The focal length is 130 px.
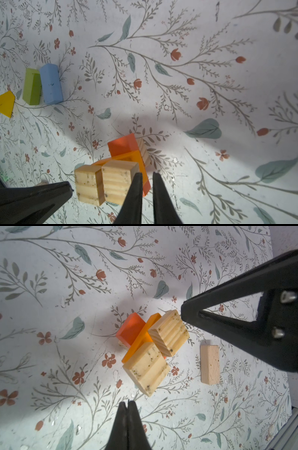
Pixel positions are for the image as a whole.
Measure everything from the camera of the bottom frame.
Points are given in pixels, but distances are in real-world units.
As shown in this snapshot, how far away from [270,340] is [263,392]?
0.350m

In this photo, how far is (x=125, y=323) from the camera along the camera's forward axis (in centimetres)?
12.9

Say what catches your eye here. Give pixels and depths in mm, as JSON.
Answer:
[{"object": "red-orange block", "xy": [130, 329], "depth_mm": 126}, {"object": "orange block", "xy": [141, 338], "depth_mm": 118}, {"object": "plain tan block", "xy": [210, 364], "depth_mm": 224}]

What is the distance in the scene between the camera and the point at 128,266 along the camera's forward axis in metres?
0.162

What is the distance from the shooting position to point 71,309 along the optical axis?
12.1cm

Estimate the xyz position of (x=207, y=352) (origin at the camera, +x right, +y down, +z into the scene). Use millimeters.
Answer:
(93, 22, 225)

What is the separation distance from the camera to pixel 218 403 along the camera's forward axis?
25.9 cm

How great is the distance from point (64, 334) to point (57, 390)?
0.052m

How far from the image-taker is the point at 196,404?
0.225m

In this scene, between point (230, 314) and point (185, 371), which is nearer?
point (185, 371)

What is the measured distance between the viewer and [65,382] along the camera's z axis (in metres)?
0.115

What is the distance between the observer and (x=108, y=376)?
0.141m

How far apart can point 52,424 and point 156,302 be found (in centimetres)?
17.8

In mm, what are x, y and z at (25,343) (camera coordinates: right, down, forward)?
(-112, 5, 98)

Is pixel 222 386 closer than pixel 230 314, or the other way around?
pixel 222 386

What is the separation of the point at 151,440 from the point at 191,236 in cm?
31.0

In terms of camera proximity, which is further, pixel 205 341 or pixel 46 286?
pixel 205 341

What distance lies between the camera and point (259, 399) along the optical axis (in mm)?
349
